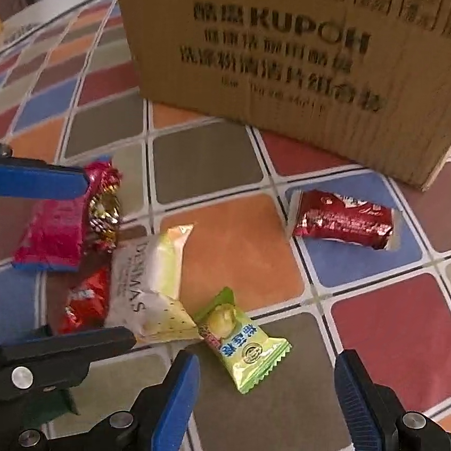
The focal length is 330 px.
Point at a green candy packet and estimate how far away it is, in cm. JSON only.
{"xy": [248, 354], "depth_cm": 13.8}
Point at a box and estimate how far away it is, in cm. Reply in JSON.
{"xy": [352, 40], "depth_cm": 12.8}
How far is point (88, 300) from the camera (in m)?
0.14
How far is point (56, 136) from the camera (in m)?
0.22
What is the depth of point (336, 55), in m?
0.14
